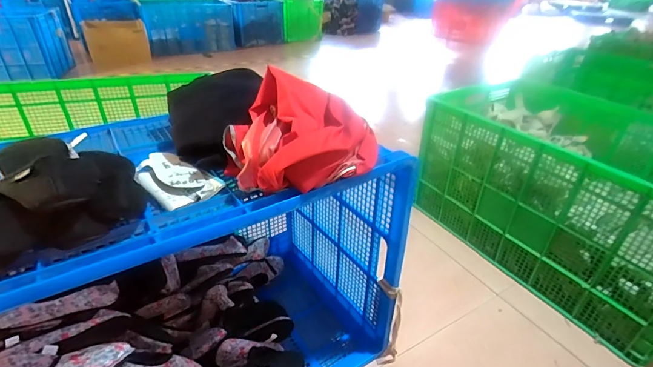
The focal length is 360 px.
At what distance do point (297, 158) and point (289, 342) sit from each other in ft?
2.341

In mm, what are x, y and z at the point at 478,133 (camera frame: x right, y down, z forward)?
(599, -197, 1403)

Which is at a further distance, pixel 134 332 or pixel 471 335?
pixel 471 335

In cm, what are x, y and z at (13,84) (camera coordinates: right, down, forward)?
(-129.9, -41.1, 148.1)

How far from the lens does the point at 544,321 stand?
3.908 feet

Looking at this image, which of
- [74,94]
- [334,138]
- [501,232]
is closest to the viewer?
[334,138]

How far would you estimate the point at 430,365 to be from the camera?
1036 mm

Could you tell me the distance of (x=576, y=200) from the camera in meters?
1.152

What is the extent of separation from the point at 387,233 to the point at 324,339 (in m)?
0.434

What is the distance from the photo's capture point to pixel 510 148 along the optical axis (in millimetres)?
1296

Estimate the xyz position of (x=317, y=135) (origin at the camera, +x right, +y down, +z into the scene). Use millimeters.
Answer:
(-16, -79, 596)

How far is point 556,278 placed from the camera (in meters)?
1.235

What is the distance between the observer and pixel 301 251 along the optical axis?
1.320 meters

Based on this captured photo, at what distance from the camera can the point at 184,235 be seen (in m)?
0.522

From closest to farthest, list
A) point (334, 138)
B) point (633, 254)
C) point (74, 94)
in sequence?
1. point (334, 138)
2. point (633, 254)
3. point (74, 94)

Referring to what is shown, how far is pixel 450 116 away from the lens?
1457mm

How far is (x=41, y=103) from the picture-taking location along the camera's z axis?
154.8 cm

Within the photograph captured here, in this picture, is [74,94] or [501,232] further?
[74,94]

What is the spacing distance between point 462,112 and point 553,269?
65.3 centimetres

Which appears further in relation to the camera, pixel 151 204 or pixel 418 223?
pixel 418 223

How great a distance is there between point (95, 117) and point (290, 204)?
1497 millimetres

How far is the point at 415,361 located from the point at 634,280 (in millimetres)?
691

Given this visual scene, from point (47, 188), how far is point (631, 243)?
1.396 meters
